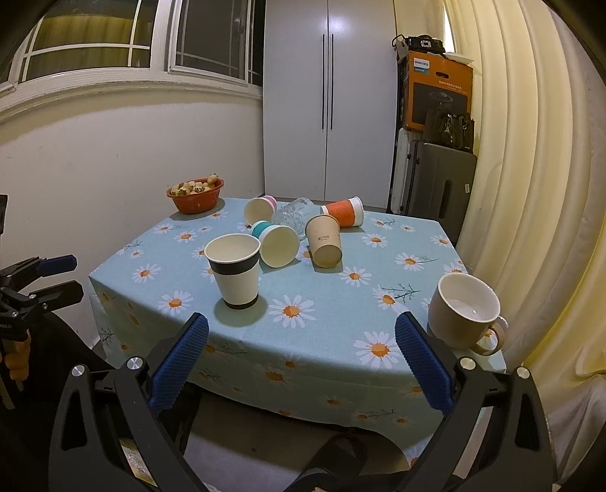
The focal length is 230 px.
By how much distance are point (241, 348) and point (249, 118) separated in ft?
5.366

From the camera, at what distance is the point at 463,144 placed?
3.078ft

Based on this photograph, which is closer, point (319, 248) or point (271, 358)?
point (271, 358)

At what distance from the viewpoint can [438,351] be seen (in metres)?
0.072

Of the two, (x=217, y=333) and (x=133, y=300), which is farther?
(x=133, y=300)

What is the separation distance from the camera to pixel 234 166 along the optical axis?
1.437 m

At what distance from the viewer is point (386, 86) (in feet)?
4.107

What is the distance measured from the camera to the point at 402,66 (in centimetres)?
110.4

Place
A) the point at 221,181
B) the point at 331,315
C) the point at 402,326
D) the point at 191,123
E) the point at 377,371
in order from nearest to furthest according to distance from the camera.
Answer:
the point at 402,326, the point at 377,371, the point at 331,315, the point at 221,181, the point at 191,123

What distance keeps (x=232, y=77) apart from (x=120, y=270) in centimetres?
136.4

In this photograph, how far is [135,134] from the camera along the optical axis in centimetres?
64.1

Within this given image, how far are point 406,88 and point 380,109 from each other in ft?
1.000

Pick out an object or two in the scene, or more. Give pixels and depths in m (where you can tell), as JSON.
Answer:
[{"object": "black-banded paper cup", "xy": [236, 270], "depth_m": 0.280}, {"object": "plain brown cup", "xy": [324, 239], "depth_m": 0.395}, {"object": "pink cup", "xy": [260, 209], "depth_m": 0.531}, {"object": "teal-sleeved cup", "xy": [275, 244], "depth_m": 0.395}, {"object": "beige mug", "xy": [467, 312]}, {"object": "clear glass", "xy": [294, 216]}]

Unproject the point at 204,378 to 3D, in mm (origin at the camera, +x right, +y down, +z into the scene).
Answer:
(-188, 249, 381)

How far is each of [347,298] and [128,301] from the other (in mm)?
380

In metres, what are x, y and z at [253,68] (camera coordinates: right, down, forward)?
(-0.352, -1.383, 1.329)

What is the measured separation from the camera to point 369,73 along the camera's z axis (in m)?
1.229

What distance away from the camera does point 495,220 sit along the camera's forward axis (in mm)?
813
